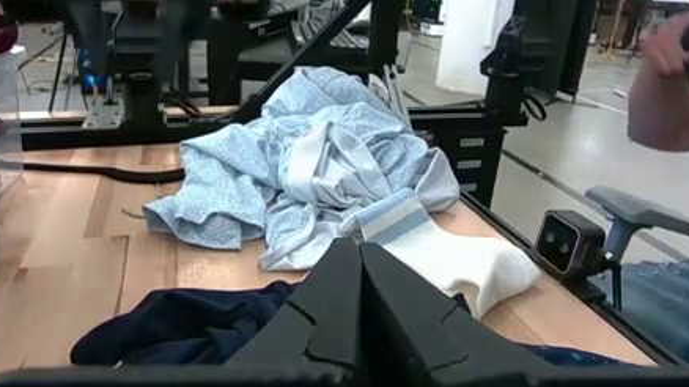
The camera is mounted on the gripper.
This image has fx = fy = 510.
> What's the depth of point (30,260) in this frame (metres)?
Around 0.471 m.
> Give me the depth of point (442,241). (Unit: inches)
Around 20.9 in.
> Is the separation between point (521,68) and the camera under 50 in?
Yes.
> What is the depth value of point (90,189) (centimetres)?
Around 63.1 cm.
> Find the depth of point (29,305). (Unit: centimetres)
Around 40.7 cm.
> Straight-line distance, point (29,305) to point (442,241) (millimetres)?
Around 385 mm.
